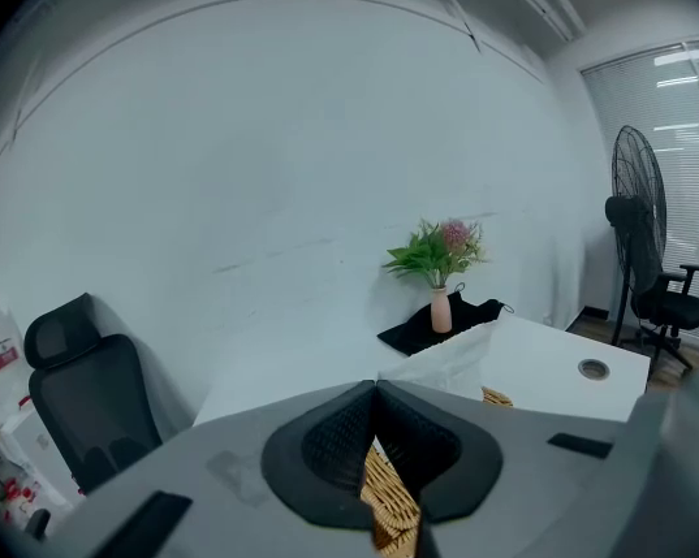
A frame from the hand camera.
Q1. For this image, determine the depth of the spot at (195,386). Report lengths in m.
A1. 0.462 m

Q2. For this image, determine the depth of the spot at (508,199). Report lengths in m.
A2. 0.667 m

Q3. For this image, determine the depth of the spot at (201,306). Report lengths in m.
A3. 0.451 m

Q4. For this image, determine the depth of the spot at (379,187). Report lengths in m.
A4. 0.528 m

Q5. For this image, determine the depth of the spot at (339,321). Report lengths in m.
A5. 0.546 m

